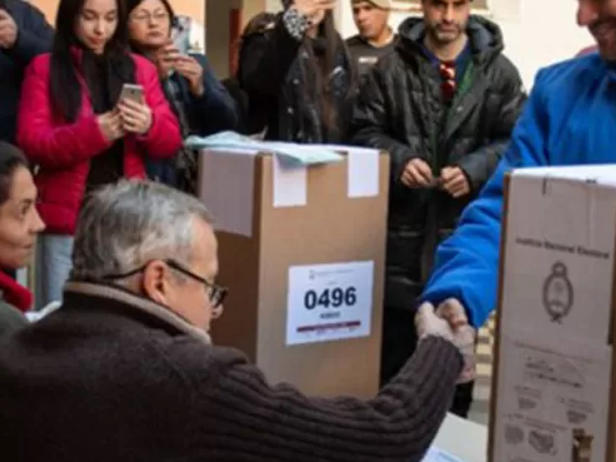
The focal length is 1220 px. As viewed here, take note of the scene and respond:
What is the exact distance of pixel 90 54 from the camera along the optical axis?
4026mm

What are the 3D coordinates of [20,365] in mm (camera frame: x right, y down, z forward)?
(-381, 179, 1631)

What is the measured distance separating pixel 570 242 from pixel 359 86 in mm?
2786

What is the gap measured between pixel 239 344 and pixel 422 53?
6.80 feet

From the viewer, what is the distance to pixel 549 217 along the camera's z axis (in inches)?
60.9

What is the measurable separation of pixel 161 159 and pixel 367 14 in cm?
183

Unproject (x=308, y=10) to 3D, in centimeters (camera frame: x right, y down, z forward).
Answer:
(0, -74, 413)

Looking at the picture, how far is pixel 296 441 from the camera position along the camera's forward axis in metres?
1.57

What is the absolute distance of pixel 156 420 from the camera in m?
1.53

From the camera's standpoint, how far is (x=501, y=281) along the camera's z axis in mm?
1611

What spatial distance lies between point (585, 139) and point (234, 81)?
295 centimetres

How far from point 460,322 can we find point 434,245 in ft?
6.67

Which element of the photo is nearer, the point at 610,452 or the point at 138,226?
the point at 610,452

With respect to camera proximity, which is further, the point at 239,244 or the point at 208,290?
the point at 239,244

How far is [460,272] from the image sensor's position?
6.88 ft

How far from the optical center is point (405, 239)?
3.96 metres

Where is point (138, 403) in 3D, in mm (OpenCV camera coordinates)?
(-213, 218, 1535)

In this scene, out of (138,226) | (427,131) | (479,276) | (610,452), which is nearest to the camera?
(610,452)

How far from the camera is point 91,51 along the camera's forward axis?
13.2 feet

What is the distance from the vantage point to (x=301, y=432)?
1.57 m

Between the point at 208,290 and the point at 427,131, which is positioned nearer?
the point at 208,290

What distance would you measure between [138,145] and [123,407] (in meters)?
2.57

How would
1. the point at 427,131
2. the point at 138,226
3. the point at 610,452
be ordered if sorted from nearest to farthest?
the point at 610,452 → the point at 138,226 → the point at 427,131
